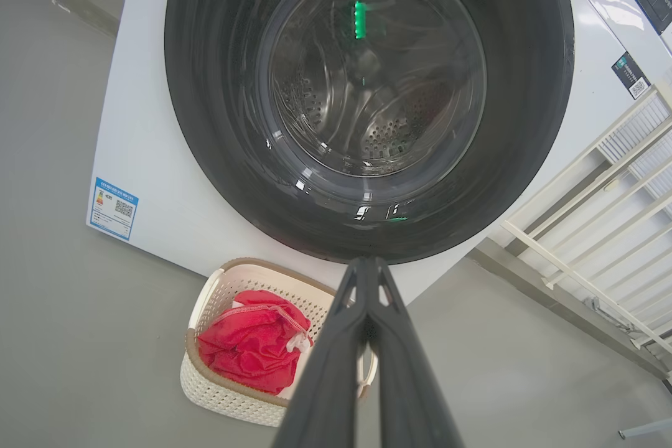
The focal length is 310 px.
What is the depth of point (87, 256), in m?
0.499
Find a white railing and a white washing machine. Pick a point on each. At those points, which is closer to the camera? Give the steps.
White railing: pixel (653, 293), depth ≈ 165.8 cm
White washing machine: pixel (354, 92), depth ≈ 43.2 cm
Depths: 43.2 < 165.8
Closer: white washing machine
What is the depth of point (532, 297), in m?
1.624
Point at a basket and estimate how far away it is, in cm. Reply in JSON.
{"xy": [244, 403], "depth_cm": 37.2}
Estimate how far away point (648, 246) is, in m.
1.484
